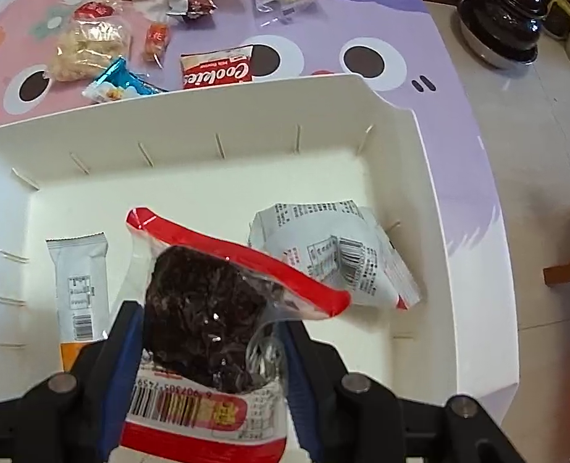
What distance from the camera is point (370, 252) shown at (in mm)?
217

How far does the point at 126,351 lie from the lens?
8.8cm

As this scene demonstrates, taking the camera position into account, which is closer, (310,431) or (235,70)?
(310,431)

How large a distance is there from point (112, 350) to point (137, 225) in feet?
0.172

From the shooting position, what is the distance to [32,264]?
0.267 m

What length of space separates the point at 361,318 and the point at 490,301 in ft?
0.376

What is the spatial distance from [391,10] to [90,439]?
439 millimetres

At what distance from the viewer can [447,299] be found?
0.190 meters

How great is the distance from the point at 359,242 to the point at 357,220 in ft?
0.051

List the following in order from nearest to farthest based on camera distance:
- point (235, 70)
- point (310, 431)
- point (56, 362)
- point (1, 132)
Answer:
point (310, 431) → point (1, 132) → point (56, 362) → point (235, 70)

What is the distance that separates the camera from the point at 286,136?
0.911 feet

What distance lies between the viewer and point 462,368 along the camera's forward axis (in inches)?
10.29

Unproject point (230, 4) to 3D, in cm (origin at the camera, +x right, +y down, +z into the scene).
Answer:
(-4.9, -24.4, 35.0)

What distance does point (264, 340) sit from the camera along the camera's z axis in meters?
0.111

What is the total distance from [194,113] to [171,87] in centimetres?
10.5

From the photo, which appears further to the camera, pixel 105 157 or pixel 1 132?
pixel 105 157

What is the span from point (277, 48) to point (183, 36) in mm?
97

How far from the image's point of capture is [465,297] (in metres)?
0.276

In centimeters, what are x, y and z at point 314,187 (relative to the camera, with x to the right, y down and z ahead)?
(2.3, -3.3, 29.3)

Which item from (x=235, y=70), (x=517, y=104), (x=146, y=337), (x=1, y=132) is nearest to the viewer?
(x=146, y=337)

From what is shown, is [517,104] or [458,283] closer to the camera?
[458,283]

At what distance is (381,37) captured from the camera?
1.121 ft

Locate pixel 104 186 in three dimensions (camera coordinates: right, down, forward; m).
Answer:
(-0.150, -0.037, 0.287)
